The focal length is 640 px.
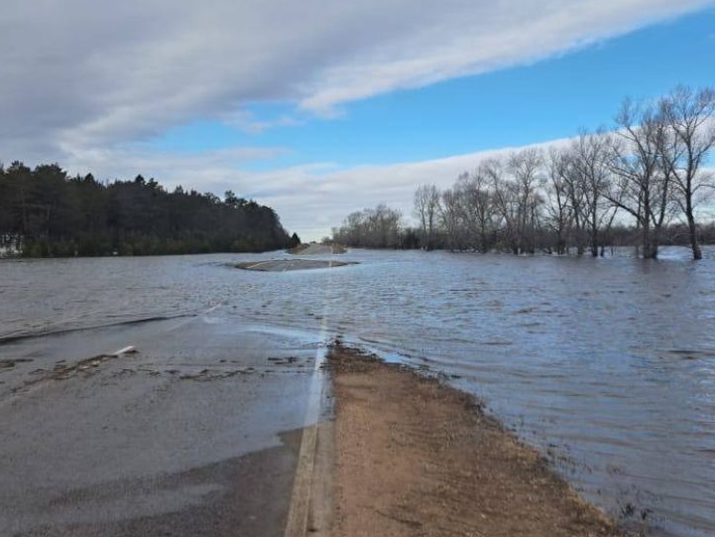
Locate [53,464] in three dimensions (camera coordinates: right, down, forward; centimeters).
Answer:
(-274, 176, 555)

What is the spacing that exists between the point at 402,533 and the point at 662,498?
8.75 feet

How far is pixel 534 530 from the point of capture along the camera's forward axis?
15.0ft

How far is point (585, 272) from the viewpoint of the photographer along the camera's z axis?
46947 millimetres

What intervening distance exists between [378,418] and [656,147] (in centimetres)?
6507

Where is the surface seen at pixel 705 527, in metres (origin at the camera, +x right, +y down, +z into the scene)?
(2.70, 2.02, 5.14)

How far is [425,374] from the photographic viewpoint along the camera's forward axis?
11094 mm

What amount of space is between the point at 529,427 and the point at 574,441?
0.65 metres

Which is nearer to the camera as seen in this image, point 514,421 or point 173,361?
point 514,421

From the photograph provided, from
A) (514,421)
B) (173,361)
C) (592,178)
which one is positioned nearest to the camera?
(514,421)

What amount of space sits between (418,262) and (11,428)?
225 feet

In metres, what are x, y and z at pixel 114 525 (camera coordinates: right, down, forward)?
(-1.68, 1.78, 4.29)

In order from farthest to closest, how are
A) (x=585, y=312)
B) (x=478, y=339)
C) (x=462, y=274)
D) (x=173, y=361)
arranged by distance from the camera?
(x=462, y=274)
(x=585, y=312)
(x=478, y=339)
(x=173, y=361)

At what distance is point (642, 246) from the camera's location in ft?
238

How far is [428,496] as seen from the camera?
516 cm

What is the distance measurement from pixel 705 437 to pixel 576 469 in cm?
229

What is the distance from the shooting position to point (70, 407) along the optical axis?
25.4ft

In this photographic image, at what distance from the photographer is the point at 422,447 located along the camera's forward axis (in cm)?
663

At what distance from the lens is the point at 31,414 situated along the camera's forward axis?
7335 mm

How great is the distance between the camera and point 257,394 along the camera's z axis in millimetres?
8704

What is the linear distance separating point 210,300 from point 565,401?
61.5 feet

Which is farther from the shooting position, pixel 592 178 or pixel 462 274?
pixel 592 178

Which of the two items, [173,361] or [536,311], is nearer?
[173,361]
